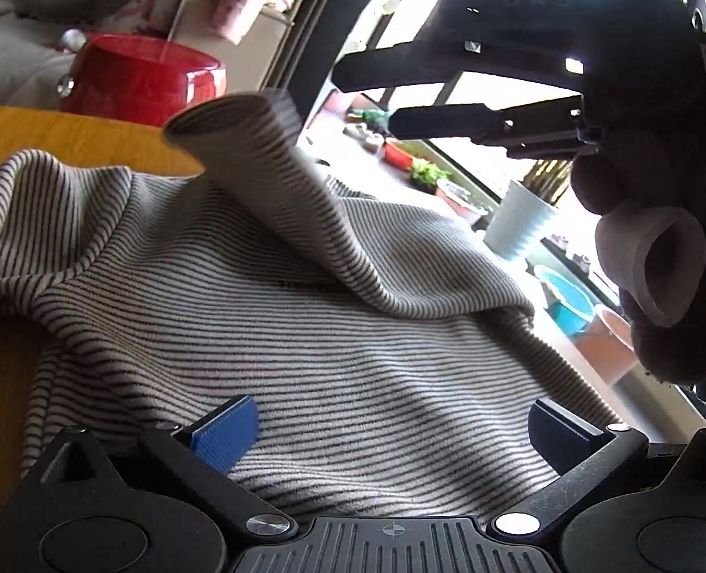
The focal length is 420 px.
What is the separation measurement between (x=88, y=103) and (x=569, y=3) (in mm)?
563

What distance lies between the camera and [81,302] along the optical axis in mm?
142

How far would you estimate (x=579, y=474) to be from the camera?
7.0cm

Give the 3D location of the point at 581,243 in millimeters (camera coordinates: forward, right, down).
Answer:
(2087, 1248, -245)

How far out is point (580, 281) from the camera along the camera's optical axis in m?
1.99

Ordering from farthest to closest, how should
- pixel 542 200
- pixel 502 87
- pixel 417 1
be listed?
pixel 417 1 → pixel 502 87 → pixel 542 200

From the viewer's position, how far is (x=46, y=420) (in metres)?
0.12

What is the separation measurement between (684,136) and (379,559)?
0.503 feet

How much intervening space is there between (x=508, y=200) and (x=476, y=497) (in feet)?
6.54

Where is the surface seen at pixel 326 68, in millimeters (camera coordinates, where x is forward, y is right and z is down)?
(1413, -112, -797)

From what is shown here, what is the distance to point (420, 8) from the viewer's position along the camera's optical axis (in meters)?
3.28

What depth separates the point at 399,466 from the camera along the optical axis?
155mm

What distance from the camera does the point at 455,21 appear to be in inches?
4.32

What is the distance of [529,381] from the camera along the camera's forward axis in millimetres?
217

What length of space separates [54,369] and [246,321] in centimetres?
8.6

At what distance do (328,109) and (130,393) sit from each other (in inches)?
146.58

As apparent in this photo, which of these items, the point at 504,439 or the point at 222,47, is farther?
the point at 222,47

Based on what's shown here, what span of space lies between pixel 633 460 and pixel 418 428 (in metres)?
0.10

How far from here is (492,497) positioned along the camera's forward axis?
0.486 ft

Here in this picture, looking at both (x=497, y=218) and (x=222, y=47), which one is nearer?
(x=222, y=47)

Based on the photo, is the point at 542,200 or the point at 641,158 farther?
the point at 542,200

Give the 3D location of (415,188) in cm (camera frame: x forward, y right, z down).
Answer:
(260.6, 38.3, -62.0)

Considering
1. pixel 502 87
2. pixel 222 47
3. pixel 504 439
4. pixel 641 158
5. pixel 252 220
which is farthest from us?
pixel 502 87
